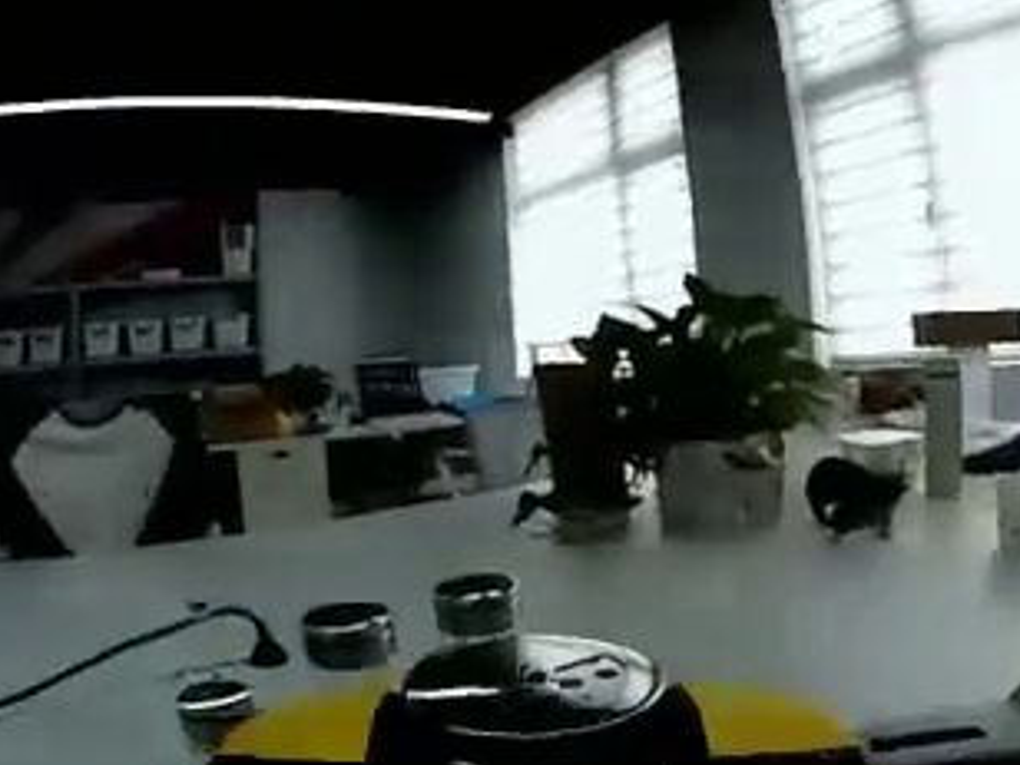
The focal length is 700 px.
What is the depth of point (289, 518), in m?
2.75
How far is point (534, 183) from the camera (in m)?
4.24
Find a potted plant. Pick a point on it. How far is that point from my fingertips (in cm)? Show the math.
Where the fingertips would meet: pixel (527, 652), depth ≈ 12.4 cm
Potted plant: pixel (707, 382), depth ≈ 94.0 cm
Ahead = object depth - fingertip depth = 94.0 - 12.4 = 81.6 cm
Right of the fingertips ≈ 23.0 cm
Down from the fingertips ≈ -5.3 cm
Distance = √(ahead² + right² + down²) = √(81.6² + 23.0² + (-5.3)²) = 84.9 cm
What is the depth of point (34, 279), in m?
4.02
